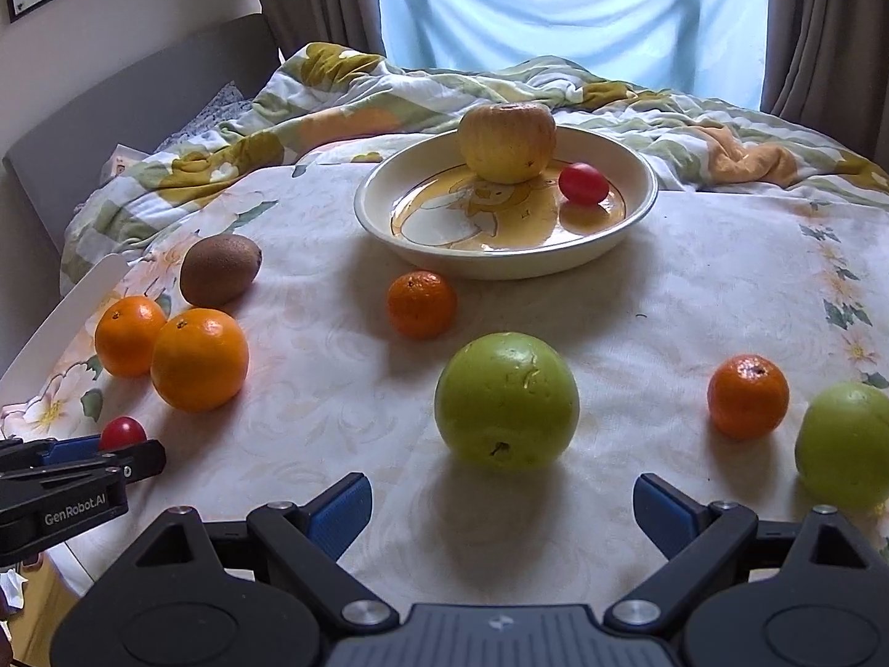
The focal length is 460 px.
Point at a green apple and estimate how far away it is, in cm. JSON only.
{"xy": [506, 409], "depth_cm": 15.4}
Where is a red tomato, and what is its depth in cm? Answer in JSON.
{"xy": [582, 184], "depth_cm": 28.3}
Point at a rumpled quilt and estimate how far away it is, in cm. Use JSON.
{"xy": [321, 108], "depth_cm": 93.7}
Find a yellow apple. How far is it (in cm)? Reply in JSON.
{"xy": [506, 141], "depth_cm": 28.3}
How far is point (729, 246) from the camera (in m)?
0.269
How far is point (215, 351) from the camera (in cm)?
19.5
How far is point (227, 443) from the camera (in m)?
0.199
